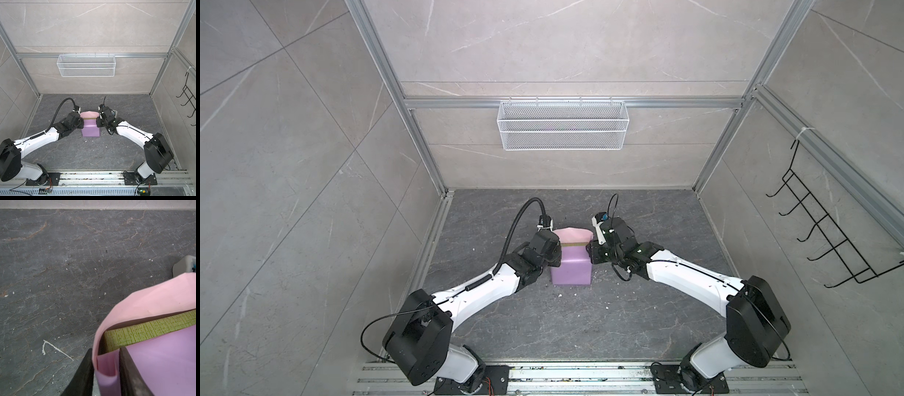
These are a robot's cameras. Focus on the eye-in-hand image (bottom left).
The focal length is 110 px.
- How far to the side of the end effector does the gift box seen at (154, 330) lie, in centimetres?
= 5.1 right
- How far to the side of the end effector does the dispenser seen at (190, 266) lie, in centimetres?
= 20.4 right
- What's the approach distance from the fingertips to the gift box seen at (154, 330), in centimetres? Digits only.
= 2.4
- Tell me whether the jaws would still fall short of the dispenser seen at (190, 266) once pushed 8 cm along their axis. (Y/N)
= Y
